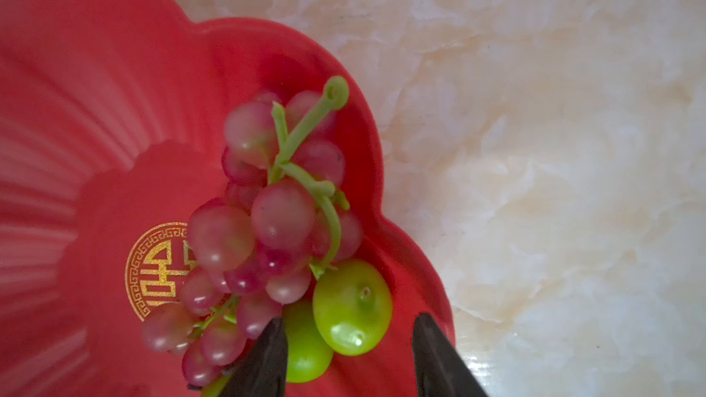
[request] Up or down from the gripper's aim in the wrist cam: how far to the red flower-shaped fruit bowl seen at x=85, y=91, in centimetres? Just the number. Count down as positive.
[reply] -5.3
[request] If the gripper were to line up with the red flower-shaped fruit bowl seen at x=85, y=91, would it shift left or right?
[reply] left
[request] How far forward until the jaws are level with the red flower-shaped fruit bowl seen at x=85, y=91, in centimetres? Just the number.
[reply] 7.0
